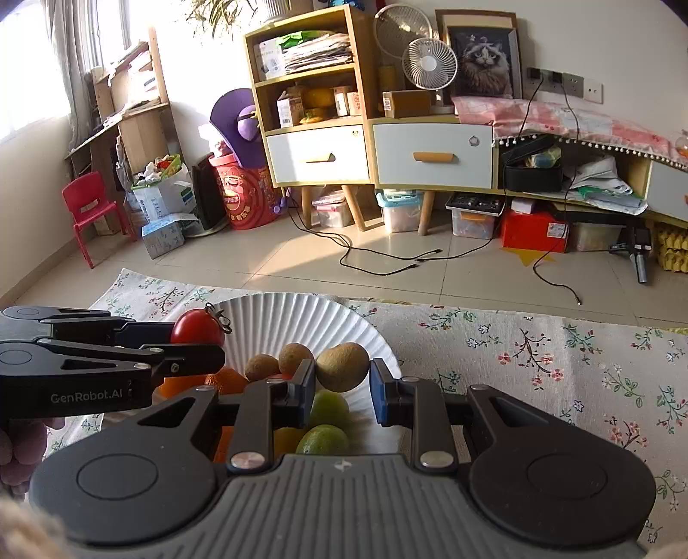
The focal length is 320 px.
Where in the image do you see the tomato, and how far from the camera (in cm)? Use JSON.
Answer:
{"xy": [195, 327], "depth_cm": 17.9}

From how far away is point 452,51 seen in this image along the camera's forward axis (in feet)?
2.35

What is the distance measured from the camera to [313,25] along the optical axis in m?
0.74

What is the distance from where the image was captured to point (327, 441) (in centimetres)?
14.1

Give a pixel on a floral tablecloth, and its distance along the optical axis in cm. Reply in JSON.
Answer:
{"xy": [537, 357], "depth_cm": 20.5}

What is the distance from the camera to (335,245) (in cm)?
108.6

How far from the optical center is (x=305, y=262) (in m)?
1.02

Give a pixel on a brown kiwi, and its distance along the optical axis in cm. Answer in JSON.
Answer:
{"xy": [342, 367], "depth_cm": 13.2}

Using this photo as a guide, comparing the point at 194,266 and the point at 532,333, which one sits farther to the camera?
the point at 194,266

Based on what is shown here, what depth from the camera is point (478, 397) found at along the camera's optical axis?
82 mm

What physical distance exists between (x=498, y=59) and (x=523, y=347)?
1.06 metres

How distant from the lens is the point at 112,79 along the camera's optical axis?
1375 millimetres

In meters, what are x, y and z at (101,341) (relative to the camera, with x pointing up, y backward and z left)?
(-0.031, -0.159, 0.151)

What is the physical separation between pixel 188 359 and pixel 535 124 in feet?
3.12

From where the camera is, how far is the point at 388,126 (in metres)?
0.84

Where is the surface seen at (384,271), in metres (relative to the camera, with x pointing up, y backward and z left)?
(0.062, -0.925, -0.125)

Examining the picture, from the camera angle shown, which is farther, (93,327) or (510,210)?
(510,210)

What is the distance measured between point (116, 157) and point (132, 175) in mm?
167

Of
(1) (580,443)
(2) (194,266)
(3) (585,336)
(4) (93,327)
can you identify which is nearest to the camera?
(1) (580,443)

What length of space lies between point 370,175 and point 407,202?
6.16 inches
